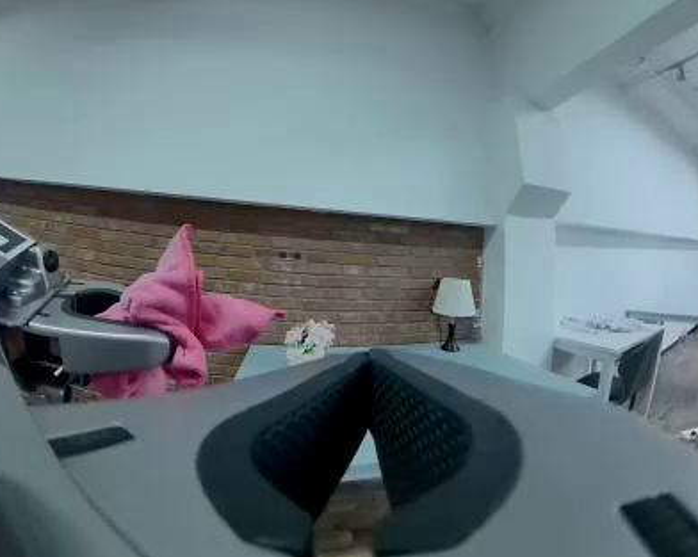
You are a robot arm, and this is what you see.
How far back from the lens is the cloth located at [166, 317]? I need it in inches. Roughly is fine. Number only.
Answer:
7
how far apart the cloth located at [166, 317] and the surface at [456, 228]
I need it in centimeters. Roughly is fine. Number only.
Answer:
148
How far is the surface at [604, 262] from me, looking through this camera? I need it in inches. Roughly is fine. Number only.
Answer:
66
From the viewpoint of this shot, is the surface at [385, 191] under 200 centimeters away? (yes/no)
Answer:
yes
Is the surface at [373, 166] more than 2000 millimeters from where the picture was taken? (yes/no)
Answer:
no
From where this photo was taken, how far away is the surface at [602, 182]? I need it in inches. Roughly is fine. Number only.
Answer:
57
